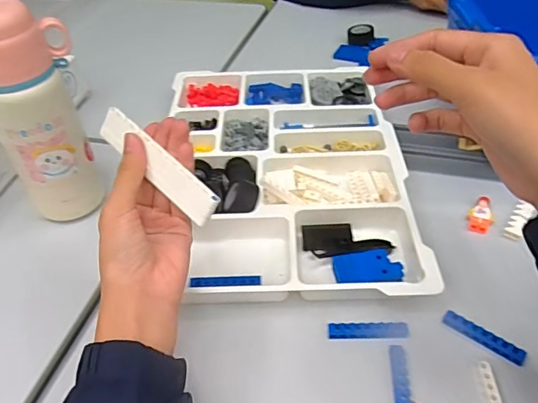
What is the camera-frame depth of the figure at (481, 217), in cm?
47.2
